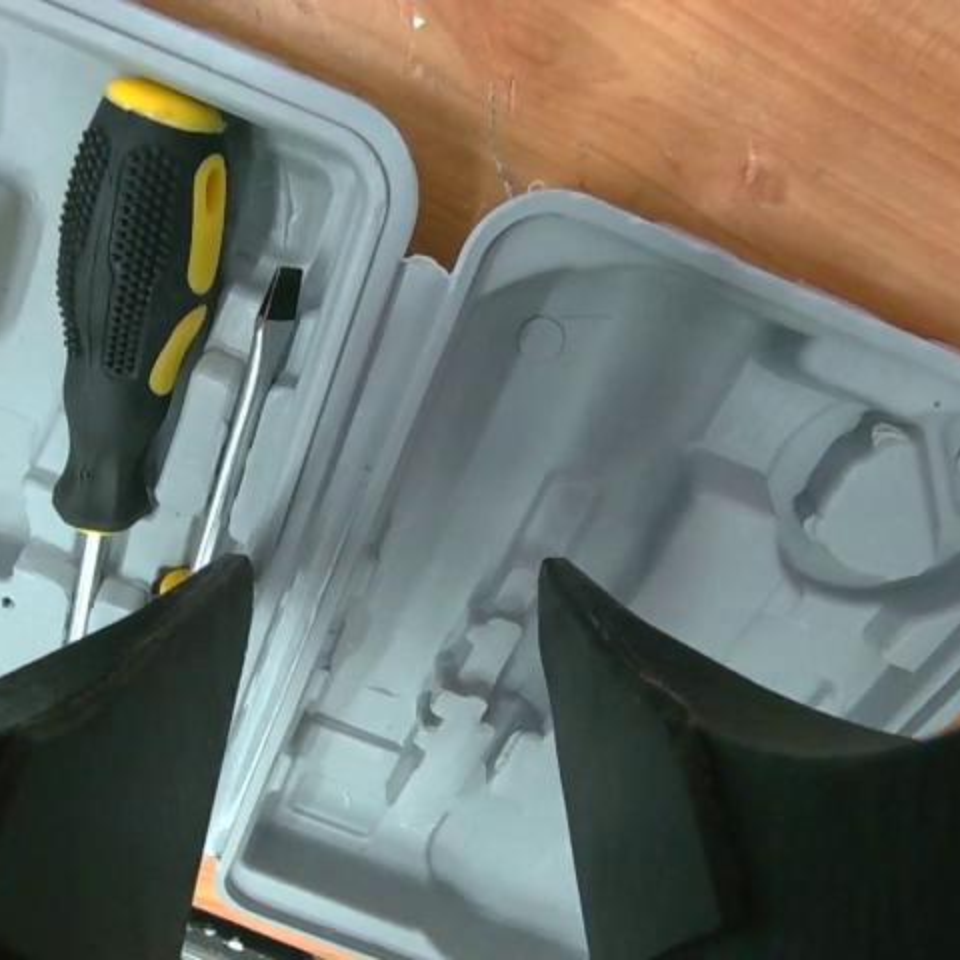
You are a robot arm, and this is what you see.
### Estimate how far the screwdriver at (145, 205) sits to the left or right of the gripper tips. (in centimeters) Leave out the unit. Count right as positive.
-3.7

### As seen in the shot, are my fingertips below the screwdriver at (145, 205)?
yes

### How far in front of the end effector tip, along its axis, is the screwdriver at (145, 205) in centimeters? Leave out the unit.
2.7

